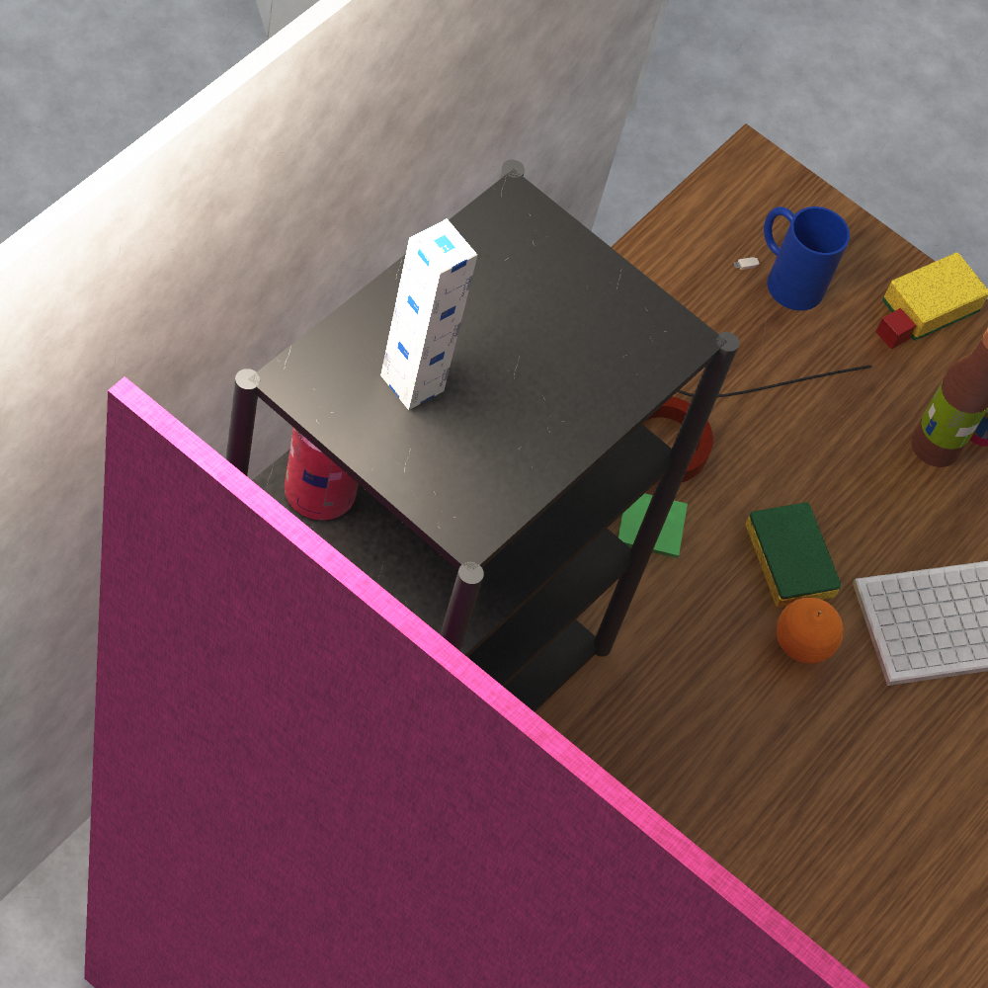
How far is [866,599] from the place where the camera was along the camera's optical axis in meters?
2.738

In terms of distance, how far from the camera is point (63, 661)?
2.858m

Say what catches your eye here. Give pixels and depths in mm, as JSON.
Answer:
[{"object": "block", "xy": [895, 328], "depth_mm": 2923}, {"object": "box", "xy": [428, 313], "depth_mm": 1969}]

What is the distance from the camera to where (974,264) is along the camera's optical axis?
13.401ft

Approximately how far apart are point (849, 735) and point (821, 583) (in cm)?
17.6

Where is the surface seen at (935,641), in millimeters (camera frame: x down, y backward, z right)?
(164, -2723, 488)

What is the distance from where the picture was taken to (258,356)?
273.1cm

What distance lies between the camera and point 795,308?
2.949 metres

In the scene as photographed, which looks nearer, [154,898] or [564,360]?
[564,360]

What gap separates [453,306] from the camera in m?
1.983

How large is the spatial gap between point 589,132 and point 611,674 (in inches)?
33.10

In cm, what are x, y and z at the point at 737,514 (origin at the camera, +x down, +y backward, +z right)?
(2.3, -278.7, 27.6)

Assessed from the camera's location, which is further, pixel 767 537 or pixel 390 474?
pixel 767 537

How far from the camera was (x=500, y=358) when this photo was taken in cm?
212.9

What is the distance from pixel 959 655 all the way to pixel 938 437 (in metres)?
0.265

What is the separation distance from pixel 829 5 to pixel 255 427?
6.166 feet

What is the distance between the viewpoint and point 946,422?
279.4 cm

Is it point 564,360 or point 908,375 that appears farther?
point 908,375
